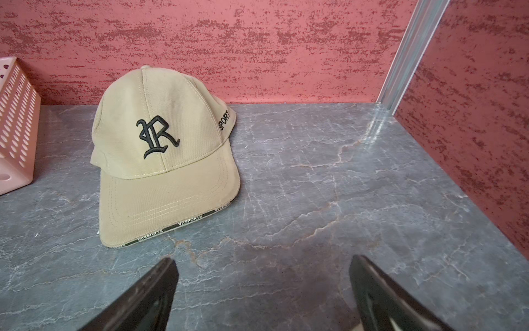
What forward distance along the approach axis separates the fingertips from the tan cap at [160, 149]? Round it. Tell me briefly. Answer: About 14 centimetres along the axis.
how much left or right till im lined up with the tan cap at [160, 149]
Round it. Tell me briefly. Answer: Just about 12 centimetres to the left.
